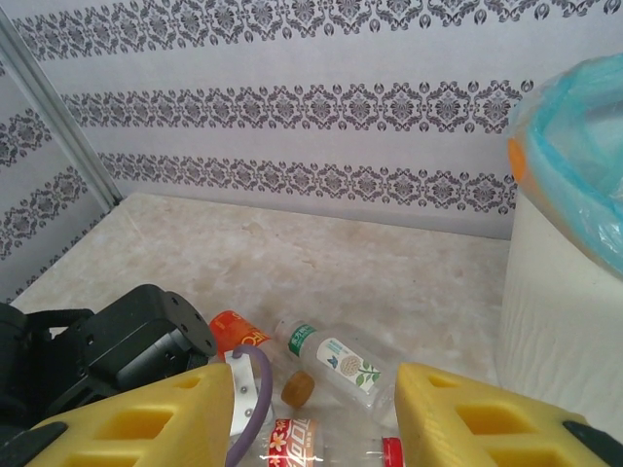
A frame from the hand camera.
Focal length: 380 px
Please determine whether the red cap at x=392, y=447 exceeds 200 mm in straight-line distance from the gripper's fingertips. (yes/no) Yes.
Imagine sliding the orange-capped bottle at x=232, y=331 to where the red cap at x=392, y=447 is: how far left/right, up/down and forward/back does it go, by the camera's axes? Measure in mm. 178 right, 87 down, 107 back
